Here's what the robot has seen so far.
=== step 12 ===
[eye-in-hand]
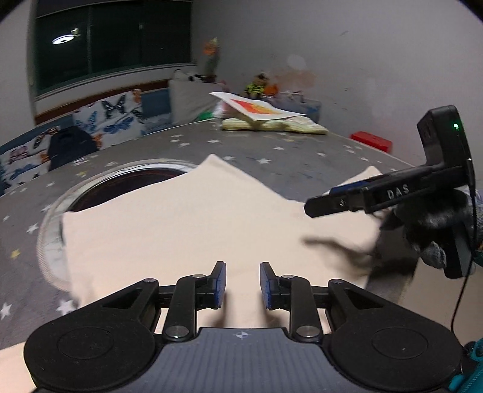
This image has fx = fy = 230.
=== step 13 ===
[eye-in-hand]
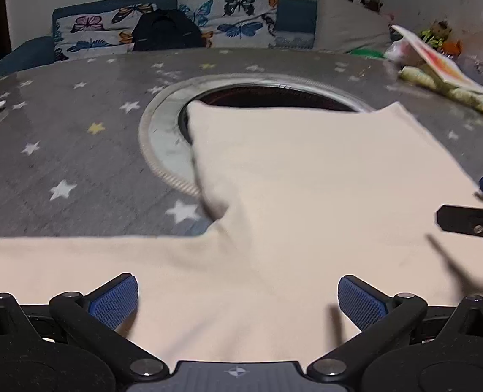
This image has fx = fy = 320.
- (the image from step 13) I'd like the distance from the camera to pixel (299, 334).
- 0.148 m
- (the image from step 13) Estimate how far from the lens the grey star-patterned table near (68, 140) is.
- 0.290 m
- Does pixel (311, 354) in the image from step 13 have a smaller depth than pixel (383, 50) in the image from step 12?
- Yes
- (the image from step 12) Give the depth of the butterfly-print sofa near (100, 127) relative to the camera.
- 1.405 m
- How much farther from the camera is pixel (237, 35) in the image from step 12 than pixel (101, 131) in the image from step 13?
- 1.573 m
